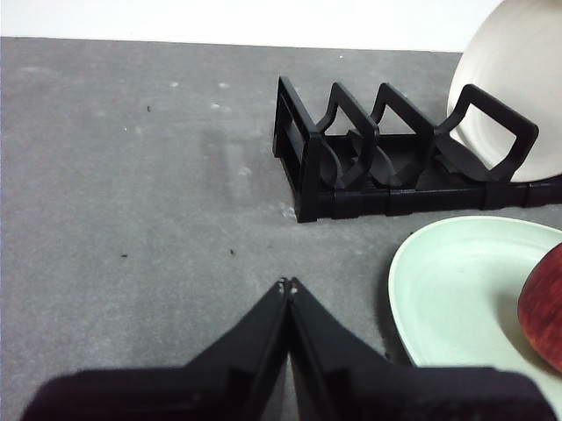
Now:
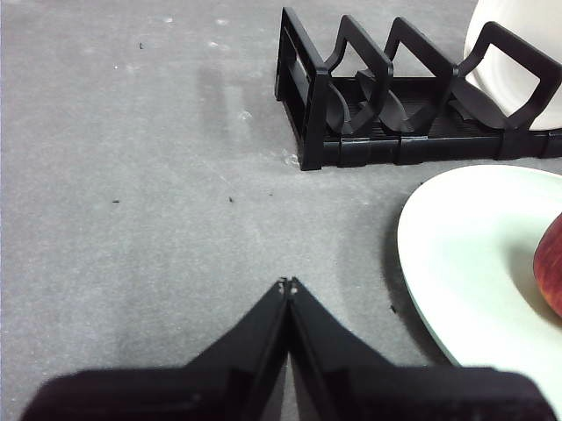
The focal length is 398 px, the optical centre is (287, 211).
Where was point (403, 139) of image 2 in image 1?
[392, 192]
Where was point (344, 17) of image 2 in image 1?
[335, 84]
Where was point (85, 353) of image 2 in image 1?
hidden
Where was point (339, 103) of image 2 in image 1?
[332, 160]
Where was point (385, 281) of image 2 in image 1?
[379, 328]
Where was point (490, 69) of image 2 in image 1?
[472, 126]
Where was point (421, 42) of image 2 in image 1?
[404, 105]
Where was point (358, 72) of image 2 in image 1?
[349, 130]
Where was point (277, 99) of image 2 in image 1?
[275, 156]
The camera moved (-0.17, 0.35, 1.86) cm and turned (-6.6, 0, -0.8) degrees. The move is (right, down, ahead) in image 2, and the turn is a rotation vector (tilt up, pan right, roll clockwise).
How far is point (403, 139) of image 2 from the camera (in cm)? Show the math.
Match in image 1: (392, 192)
Lens distortion: small
With the camera's turn undone = (392, 192) rotated by (6.6, 0, 0.8) degrees = (394, 147)
Parallax in x = 394 - 403 = -9 px, too small to triangulate
Depth by eye ≈ 31.1 cm
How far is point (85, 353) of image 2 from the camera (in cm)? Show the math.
Match in image 1: hidden, so can't triangulate
Depth by eye ≈ 18.6 cm
